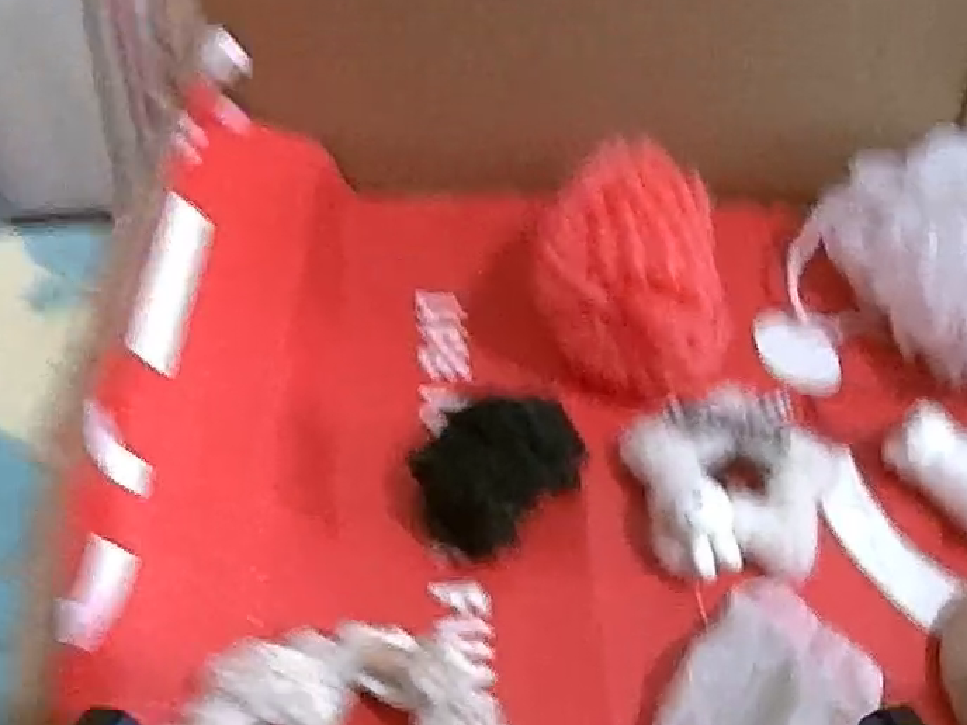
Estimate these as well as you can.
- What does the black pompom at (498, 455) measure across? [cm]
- 3.1 centimeters
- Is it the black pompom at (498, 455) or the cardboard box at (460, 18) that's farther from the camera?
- The farther one is the cardboard box.
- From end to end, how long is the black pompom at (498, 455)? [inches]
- Somewhere around 1.8 inches.
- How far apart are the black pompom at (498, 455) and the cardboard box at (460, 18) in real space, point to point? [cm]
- 14.6 centimeters
